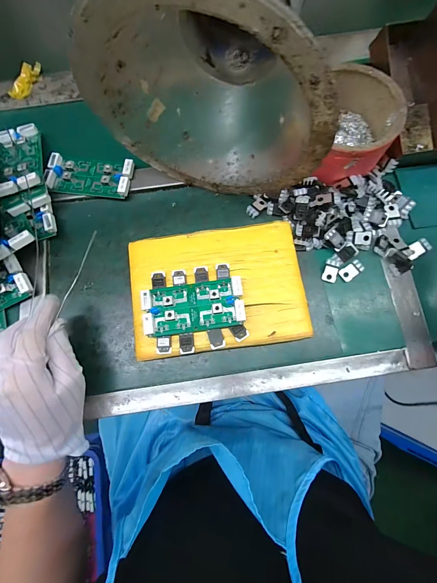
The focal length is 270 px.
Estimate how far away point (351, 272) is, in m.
0.314
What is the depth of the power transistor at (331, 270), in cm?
32.1
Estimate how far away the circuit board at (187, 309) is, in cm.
29.5
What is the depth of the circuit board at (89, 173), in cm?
34.6
